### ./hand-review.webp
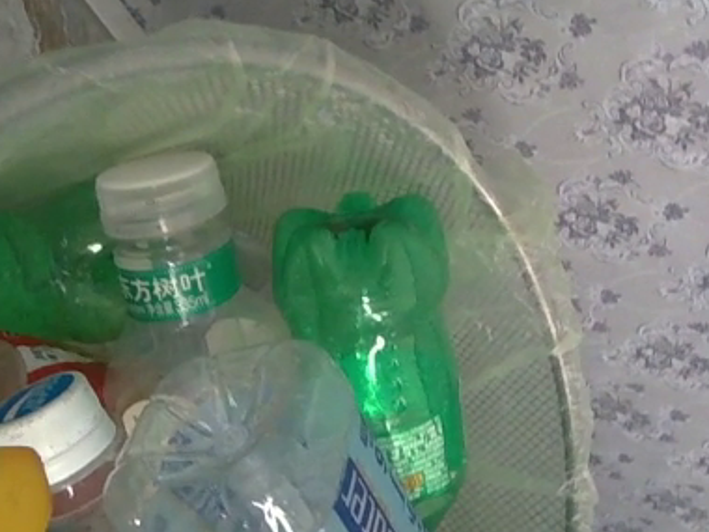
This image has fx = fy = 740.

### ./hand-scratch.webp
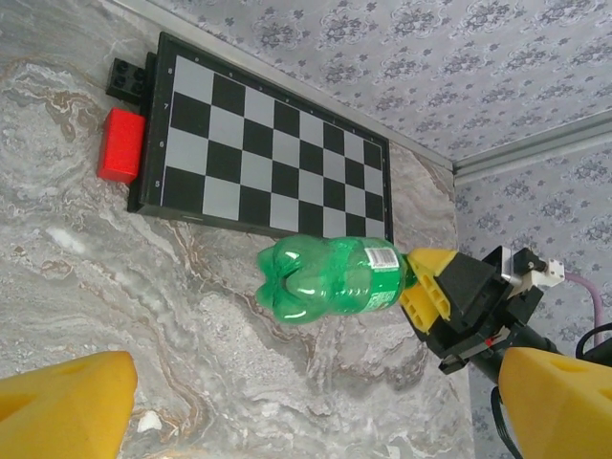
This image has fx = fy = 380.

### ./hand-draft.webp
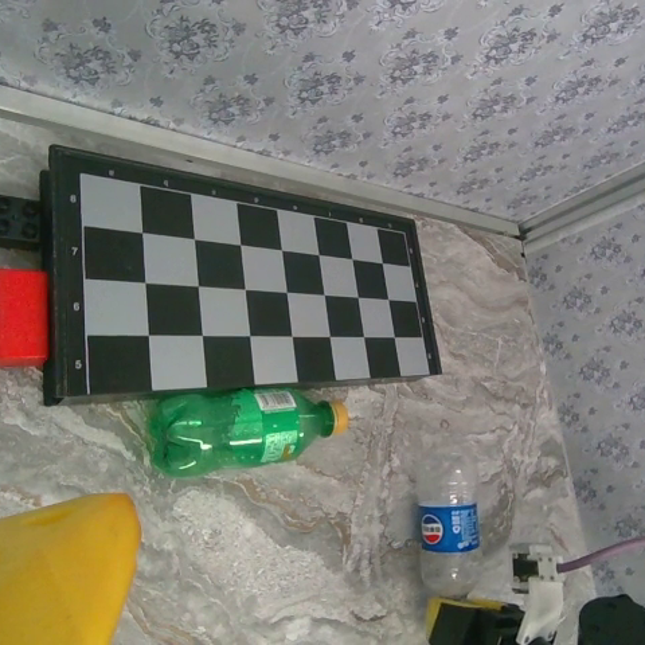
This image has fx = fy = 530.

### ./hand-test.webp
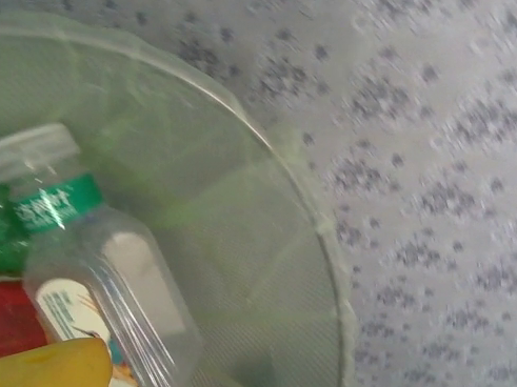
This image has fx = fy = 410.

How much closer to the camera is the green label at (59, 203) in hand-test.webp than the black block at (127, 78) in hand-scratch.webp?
6.0 inches

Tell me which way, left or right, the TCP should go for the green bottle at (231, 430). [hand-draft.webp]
Left

